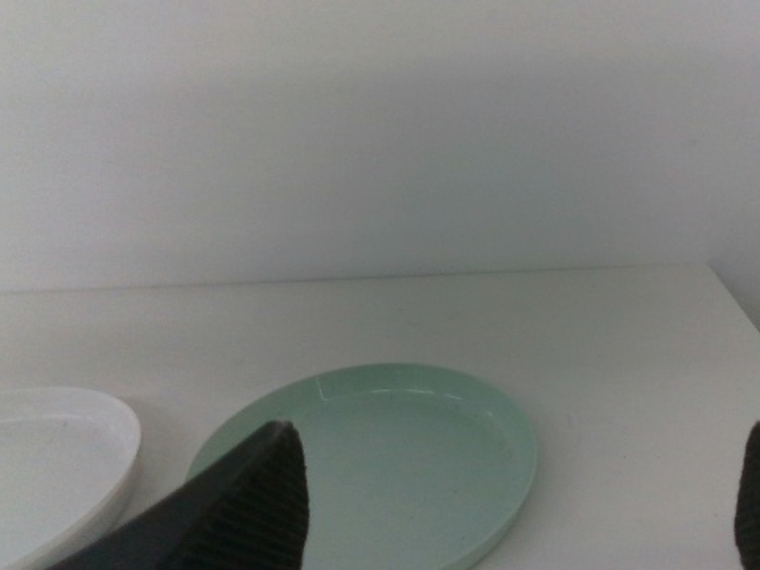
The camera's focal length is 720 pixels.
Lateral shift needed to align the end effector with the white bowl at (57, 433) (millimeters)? left by 271mm
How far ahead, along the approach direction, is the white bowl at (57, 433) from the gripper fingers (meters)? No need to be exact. about 0.28m
